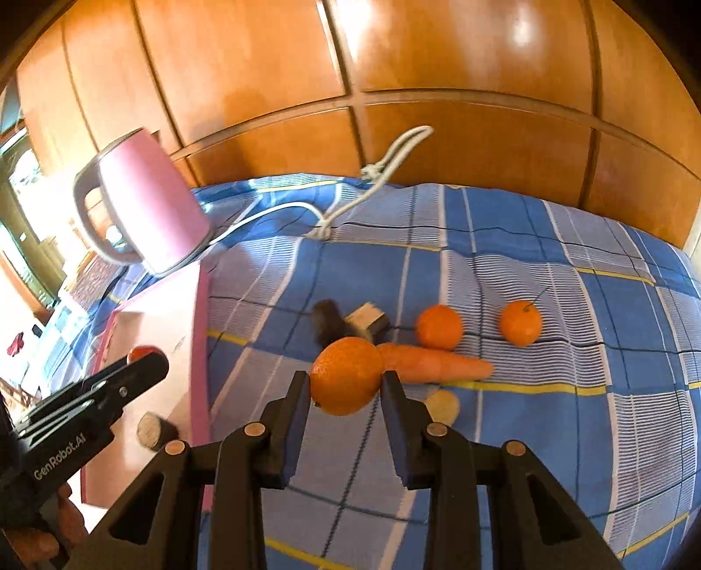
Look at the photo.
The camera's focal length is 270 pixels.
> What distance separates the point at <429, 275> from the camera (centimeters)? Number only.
25.3
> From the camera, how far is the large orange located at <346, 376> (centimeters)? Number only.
11.2
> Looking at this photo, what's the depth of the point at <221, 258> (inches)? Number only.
14.1
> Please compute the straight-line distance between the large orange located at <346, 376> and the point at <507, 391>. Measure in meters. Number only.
0.143
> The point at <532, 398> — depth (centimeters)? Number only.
16.2
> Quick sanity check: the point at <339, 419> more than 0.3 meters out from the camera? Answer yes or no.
no
